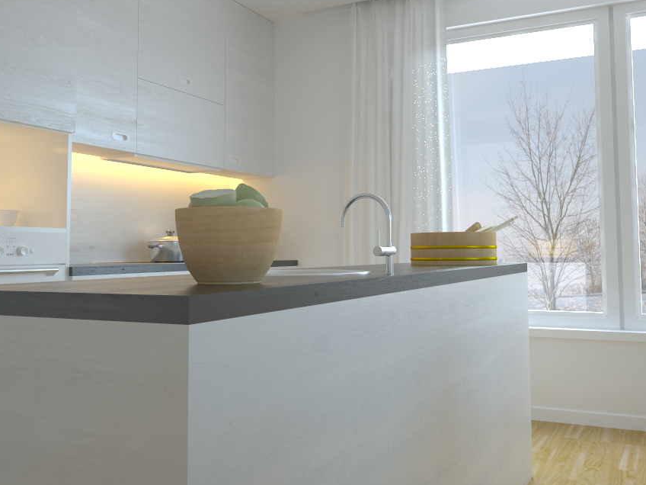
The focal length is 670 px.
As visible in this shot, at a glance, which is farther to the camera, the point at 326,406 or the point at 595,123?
the point at 595,123

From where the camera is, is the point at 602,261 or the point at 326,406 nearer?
the point at 326,406

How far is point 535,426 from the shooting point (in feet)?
12.8

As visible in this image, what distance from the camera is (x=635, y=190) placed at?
3.85 metres

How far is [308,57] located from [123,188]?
163 centimetres

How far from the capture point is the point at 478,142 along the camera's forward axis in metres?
4.31

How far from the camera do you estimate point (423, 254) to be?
113 inches

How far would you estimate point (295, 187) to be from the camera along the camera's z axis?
4.83 meters

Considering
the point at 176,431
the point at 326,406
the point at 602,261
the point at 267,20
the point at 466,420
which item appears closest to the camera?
the point at 176,431

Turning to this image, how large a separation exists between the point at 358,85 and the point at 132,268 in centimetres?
205

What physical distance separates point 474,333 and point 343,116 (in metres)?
2.71

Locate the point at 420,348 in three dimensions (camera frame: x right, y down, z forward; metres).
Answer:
(0.26, 0.28, 1.78)

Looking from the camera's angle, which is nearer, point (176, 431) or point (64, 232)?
point (176, 431)

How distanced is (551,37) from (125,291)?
3741mm

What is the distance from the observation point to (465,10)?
14.0 feet

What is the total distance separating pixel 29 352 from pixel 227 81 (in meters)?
3.55

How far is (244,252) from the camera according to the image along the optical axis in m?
1.23

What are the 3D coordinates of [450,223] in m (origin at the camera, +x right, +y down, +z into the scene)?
(0.81, -0.12, 4.27)

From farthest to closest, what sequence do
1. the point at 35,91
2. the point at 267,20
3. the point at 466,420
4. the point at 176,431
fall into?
the point at 267,20 > the point at 35,91 > the point at 466,420 > the point at 176,431

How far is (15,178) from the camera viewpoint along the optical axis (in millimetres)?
3200

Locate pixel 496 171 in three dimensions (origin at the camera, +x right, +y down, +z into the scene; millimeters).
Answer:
(1106, -454, 4249)

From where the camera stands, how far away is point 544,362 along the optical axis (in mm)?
4023

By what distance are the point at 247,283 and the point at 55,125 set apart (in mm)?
2066
